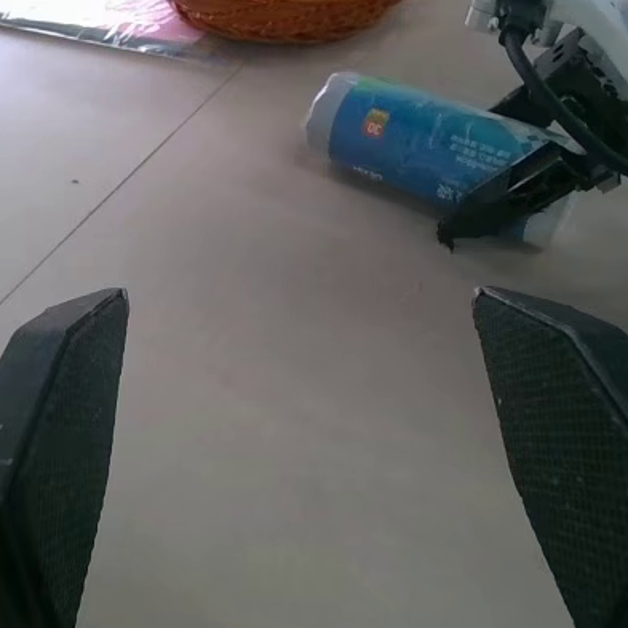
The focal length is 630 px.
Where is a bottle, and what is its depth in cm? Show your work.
Position in the image: (432, 147)
Opposite edges: (415, 195), (445, 100)
Apparent span = √((445 − 415)² + (195 − 100)²) = 100 px
Actual span ≈ 5.0 cm
Distance = focal length × actual span ÷ apparent span = 630 × 5.0 ÷ 100 = 31.5 cm
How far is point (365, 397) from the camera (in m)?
0.26
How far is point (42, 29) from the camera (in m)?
0.52
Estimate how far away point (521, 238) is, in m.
0.31
